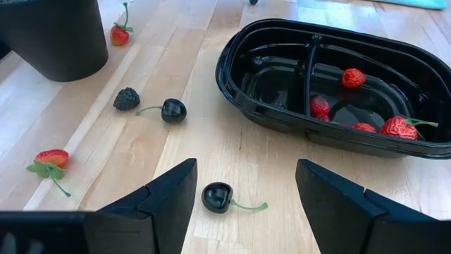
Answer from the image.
<question>If you swept your gaze across the photo from one side edge to the other, which edge, right or left, should you start from to reach the blackberry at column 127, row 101 as early as possible?</question>
<answer>Left</answer>
<question>If the image is split into two equal columns numbered 0 and 1 from the right, which holds the blackberry, column 0 or column 1?</question>
<answer>Column 1</answer>
